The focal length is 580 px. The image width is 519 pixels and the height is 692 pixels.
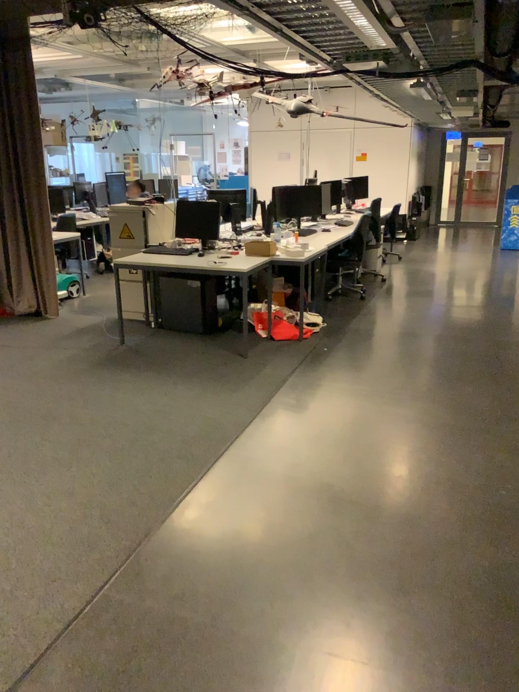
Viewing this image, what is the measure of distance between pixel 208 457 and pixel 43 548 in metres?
0.98

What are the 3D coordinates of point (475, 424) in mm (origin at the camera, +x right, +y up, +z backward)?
(1277, -505, -3387)

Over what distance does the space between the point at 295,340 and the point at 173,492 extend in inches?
95.5

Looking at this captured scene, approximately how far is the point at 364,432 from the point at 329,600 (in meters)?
1.39

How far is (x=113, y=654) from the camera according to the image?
1836mm

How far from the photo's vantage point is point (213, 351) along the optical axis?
4.69 meters

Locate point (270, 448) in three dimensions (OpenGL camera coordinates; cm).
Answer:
(7, -61, -316)

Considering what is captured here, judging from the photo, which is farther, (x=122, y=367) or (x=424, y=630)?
(x=122, y=367)

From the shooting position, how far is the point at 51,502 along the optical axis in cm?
264

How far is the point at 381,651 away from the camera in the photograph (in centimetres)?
183

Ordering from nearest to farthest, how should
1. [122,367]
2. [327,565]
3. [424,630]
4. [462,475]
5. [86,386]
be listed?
[424,630], [327,565], [462,475], [86,386], [122,367]

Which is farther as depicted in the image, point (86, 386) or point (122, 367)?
point (122, 367)

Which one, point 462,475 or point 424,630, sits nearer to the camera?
point 424,630

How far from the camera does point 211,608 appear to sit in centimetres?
202

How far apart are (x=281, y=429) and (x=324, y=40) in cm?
222

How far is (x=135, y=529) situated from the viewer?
8.03 feet

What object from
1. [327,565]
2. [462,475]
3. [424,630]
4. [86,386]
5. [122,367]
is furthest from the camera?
[122,367]

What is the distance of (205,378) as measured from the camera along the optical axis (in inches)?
163

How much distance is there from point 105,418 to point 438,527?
79.4 inches

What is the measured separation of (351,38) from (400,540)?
248 centimetres

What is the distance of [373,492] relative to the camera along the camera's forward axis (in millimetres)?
2721

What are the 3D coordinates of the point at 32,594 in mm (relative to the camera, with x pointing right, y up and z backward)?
(-816, -926, -2082)

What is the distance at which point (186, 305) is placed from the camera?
5.00 metres
